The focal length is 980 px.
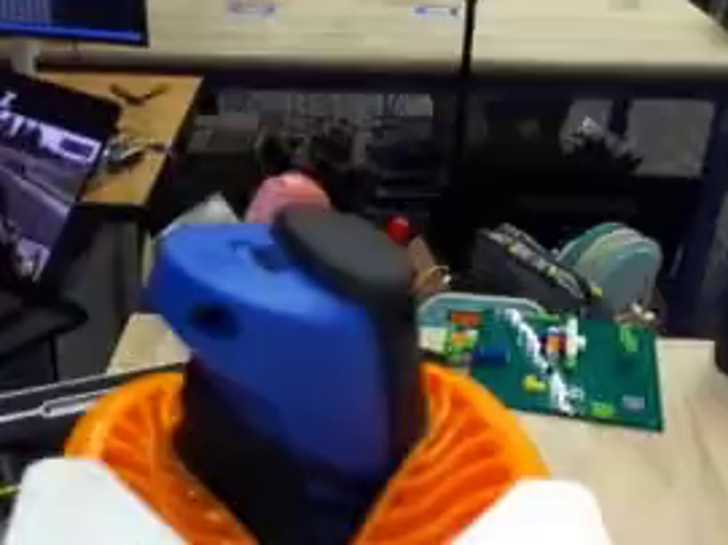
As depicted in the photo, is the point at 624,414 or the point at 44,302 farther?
the point at 44,302

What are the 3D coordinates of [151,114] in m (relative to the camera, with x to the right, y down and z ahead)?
(-0.406, -0.302, 1.859)

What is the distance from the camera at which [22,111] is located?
105.7 cm

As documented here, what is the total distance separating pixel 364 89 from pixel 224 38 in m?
0.384

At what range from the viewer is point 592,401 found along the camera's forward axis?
82.8 centimetres

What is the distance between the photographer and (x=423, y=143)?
2.856m

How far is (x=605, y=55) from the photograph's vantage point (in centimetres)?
232.5

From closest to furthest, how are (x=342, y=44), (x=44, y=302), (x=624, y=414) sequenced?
(x=624, y=414), (x=44, y=302), (x=342, y=44)

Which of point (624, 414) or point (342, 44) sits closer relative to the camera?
point (624, 414)

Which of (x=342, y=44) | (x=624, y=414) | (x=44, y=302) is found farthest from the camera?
(x=342, y=44)

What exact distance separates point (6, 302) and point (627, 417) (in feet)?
1.938

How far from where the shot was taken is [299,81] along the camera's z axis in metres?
2.329

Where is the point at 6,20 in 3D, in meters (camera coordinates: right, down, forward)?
(-0.632, -0.447, 1.710)

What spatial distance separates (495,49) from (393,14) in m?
0.439

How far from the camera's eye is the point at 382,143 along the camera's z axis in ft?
9.472

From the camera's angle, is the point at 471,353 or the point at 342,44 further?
the point at 342,44

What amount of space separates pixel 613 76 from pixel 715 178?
12.82 inches

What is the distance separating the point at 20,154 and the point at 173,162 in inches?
27.84

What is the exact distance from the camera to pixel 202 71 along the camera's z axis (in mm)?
2315

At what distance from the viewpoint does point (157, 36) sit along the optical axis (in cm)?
244.2

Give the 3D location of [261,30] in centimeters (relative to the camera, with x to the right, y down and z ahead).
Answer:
(-26.4, -61.8, 252.2)

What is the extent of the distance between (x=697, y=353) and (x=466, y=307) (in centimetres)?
21.1

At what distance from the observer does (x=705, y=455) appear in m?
0.772
